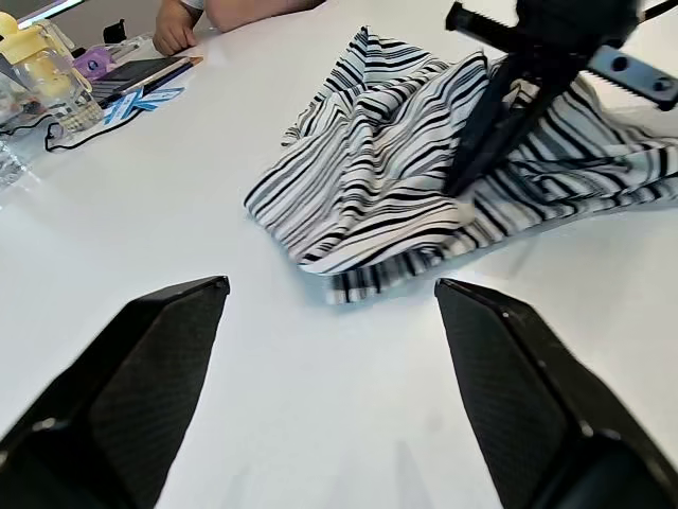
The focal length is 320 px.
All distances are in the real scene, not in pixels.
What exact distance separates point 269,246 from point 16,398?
19.7 centimetres

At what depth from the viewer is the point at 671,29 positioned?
12.27 inches

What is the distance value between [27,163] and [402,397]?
72.1cm

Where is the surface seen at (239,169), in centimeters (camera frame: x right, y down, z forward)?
(-10.5, -10.7, 33.1)

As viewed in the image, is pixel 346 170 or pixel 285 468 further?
pixel 346 170

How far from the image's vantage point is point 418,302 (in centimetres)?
18.3

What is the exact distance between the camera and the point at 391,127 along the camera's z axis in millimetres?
291

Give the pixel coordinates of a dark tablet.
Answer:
[132,77]

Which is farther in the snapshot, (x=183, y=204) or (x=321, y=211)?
(x=183, y=204)

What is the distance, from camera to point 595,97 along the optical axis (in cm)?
20.1

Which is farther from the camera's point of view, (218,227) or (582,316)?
(218,227)

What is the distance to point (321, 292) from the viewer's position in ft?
0.67

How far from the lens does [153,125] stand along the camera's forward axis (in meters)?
0.48

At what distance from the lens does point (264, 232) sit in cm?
25.6

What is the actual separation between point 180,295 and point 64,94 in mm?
710

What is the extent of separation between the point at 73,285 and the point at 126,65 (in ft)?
2.84

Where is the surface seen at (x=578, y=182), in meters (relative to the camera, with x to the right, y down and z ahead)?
(0.143, -0.054, 0.194)

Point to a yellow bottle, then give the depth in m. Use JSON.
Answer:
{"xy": [42, 74], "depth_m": 0.516}

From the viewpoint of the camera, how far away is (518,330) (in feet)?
0.20
